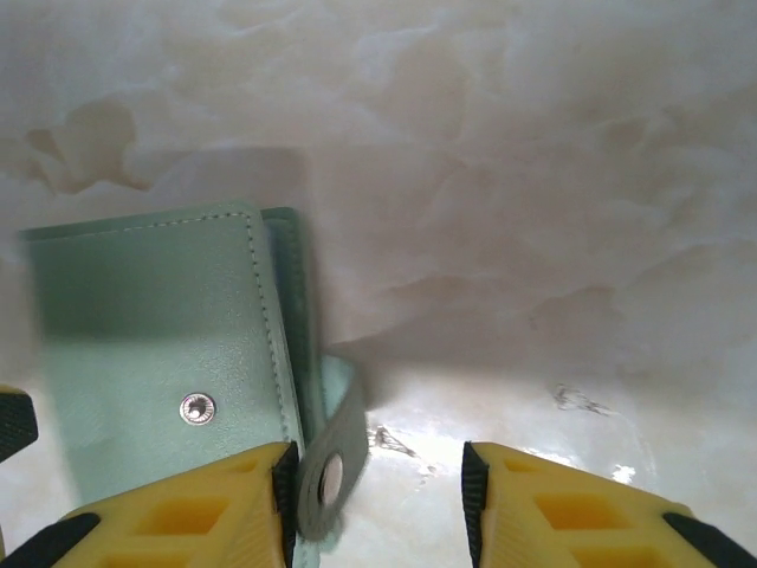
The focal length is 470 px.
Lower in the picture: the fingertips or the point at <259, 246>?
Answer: The fingertips.
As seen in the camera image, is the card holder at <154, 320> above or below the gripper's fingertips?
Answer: Above.
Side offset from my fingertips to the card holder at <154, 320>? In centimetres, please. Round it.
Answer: 5 centimetres left.
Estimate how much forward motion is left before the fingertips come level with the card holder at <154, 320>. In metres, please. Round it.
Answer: 0.03 metres.
